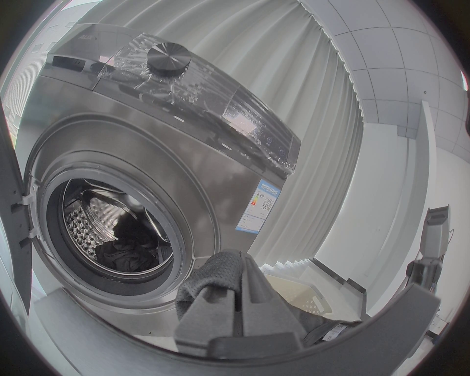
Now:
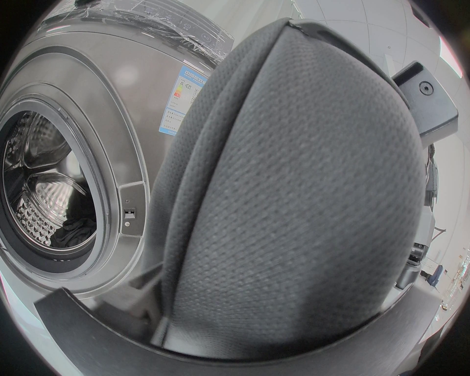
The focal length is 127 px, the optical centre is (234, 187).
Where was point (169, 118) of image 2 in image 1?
[244, 220]
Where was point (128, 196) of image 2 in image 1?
[200, 263]
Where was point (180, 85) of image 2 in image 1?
[256, 196]
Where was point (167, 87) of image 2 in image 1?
[247, 198]
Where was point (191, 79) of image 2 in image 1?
[265, 190]
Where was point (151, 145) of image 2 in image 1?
[227, 237]
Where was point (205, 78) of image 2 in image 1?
[277, 188]
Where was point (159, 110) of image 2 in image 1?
[239, 215]
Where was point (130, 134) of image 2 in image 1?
[215, 229]
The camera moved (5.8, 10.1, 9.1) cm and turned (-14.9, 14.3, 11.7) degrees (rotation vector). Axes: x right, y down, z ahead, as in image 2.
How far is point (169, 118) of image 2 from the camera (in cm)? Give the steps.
Same point in image 1: (244, 220)
Lens distortion: too large to triangulate
Depth ≈ 15.9 cm
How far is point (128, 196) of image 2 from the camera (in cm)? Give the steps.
Same point in image 1: (200, 263)
Lens distortion: too large to triangulate
Depth ≈ 16.3 cm
